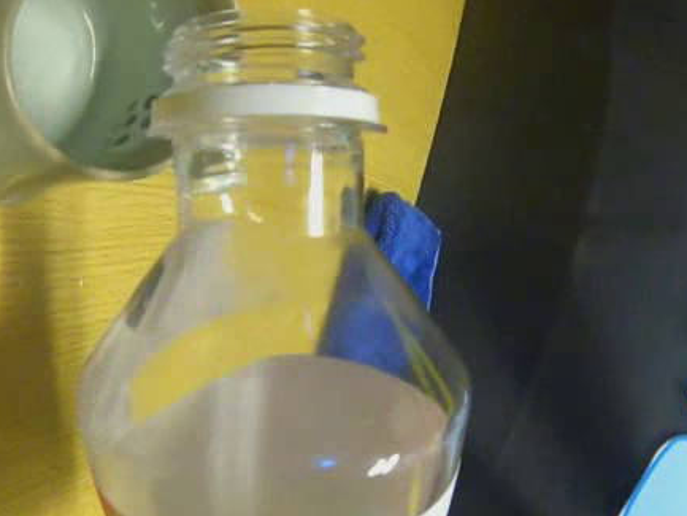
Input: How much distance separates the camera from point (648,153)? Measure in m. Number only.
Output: 0.428
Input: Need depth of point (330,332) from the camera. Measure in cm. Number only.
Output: 6.8
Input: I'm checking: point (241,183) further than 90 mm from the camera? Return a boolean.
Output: false
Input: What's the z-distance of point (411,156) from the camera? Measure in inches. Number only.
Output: 18.6
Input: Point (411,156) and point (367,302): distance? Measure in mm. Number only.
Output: 421
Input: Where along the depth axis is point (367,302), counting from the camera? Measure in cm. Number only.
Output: 7.3
